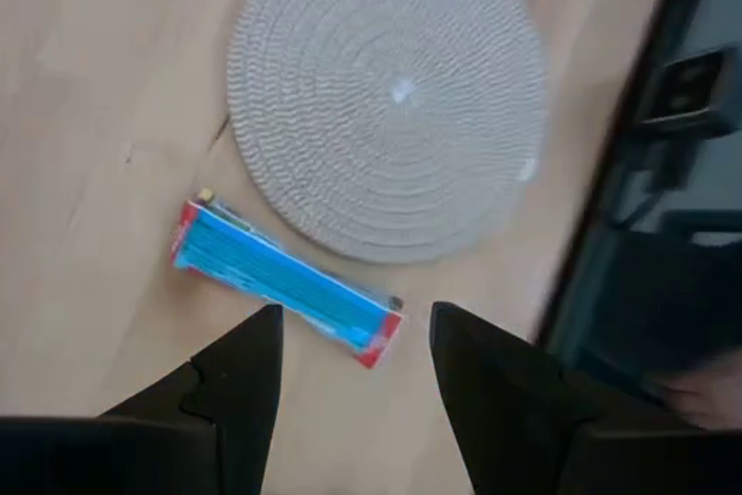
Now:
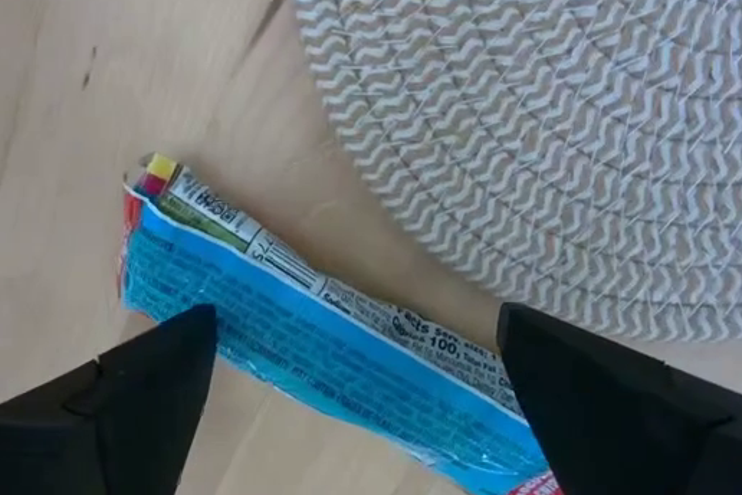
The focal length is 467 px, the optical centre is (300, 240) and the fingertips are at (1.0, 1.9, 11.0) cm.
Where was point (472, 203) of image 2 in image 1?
[310, 204]
